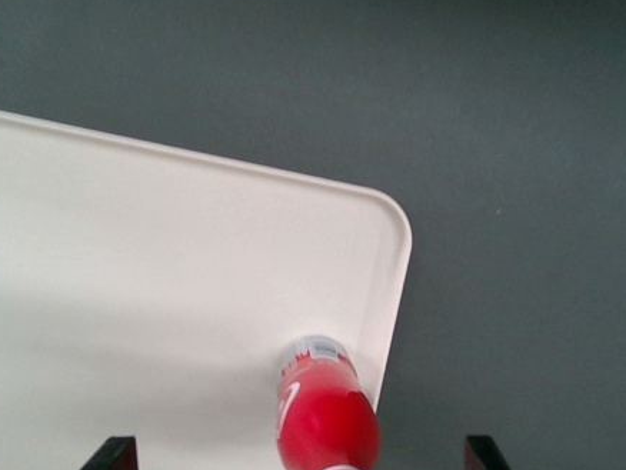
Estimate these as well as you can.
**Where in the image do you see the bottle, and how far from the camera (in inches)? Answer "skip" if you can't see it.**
<326, 429>, 9.4 inches

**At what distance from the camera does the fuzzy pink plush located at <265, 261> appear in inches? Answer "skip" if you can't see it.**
skip

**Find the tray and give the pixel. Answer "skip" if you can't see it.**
<82, 285>

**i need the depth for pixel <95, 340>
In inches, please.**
13.7

